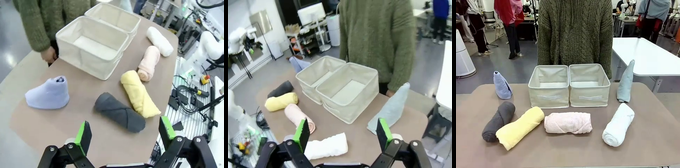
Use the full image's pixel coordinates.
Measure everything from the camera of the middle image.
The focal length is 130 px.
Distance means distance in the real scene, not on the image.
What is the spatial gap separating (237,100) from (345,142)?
3.443 metres

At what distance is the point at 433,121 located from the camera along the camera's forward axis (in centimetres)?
103.9

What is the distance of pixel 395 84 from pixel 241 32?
109.3 centimetres

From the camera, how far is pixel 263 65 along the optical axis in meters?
3.715

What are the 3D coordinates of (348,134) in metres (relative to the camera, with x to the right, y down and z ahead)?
(0.039, 0.221, 0.567)

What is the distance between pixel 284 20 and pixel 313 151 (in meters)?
4.513

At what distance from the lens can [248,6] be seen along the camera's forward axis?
252.9 cm

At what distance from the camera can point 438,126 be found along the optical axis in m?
1.171

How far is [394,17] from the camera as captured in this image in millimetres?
476

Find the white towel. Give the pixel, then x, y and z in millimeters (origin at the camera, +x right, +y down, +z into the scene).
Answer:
[326,147], at (-52, 235, 458)

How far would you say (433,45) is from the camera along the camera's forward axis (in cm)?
275.2

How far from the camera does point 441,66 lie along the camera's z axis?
206.4 centimetres

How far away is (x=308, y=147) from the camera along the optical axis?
0.466m

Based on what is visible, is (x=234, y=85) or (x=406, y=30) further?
(x=234, y=85)

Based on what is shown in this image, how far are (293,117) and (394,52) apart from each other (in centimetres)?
61.7

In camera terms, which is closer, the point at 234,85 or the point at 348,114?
the point at 348,114

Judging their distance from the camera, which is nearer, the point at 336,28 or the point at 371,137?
the point at 371,137

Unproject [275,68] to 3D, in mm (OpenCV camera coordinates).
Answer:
(-1860, -560, 3310)
